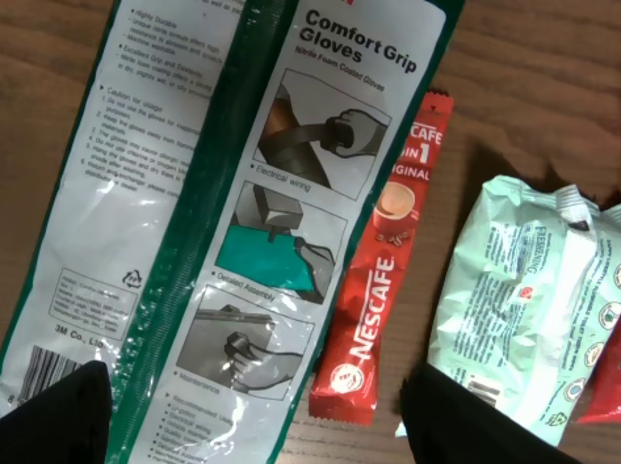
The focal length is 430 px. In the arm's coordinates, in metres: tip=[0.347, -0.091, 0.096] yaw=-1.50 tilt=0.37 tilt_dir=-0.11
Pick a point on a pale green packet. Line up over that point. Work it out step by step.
Pale green packet: pixel (525, 302)
Spot straight below the gripper: (240, 294)
Error right in the image ≈ 0.127 m
Error up in the image ≈ -0.004 m
Image right, in the arm's axes = (cos(yaw), sin(yaw)) = (cos(-1.50), sin(-1.50)) = (0.071, -0.997)
Image up, in the arm's axes = (-sin(yaw), cos(yaw)) = (0.997, 0.071)
Move = error right × image right + error up × image up = 0.127 × (0.071, -0.997) + (-0.004) × (0.997, 0.071) = (0.005, -0.127) m
Target = tip + move = (0.347, -0.091) + (0.005, -0.127) = (0.352, -0.218) m
Distance to move = √(0.005² + (-0.127)²) = 0.127 m
Lined up already (within 0.02 m)? 0.127 ≥ 0.02, so no
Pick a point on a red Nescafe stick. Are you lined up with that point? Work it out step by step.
Red Nescafe stick: pixel (382, 262)
Spot straight below the gripper: (240, 294)
Error right in the image ≈ 0.064 m
Error up in the image ≈ 0.013 m
Image right, in the arm's axes = (cos(yaw), sin(yaw)) = (cos(-1.50), sin(-1.50)) = (0.071, -0.997)
Image up, in the arm's axes = (-sin(yaw), cos(yaw)) = (0.997, 0.071)
Move = error right × image right + error up × image up = 0.064 × (0.071, -0.997) + 0.013 × (0.997, 0.071) = (0.018, -0.063) m
Target = tip + move = (0.347, -0.091) + (0.018, -0.063) = (0.365, -0.154) m
Distance to move = √(0.018² + (-0.063)²) = 0.066 m
Lined up (within 0.02 m)? 0.066 ≥ 0.02, so no
